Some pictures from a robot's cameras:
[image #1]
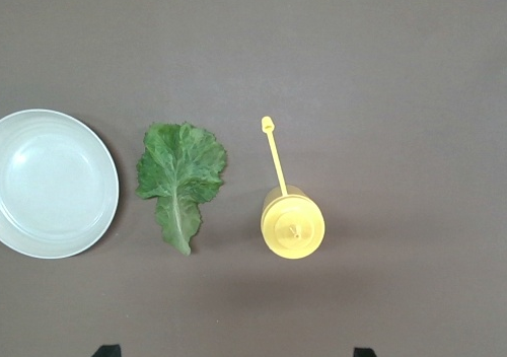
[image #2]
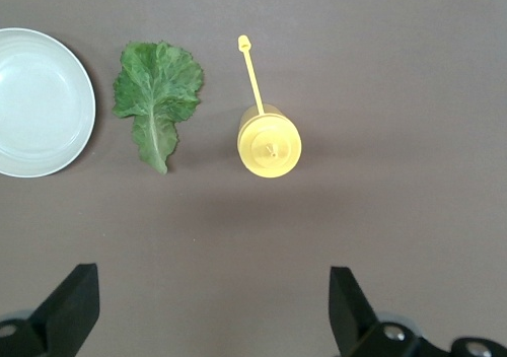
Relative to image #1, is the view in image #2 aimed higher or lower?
lower
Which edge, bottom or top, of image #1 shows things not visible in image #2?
top
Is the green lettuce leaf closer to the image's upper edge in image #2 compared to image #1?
yes
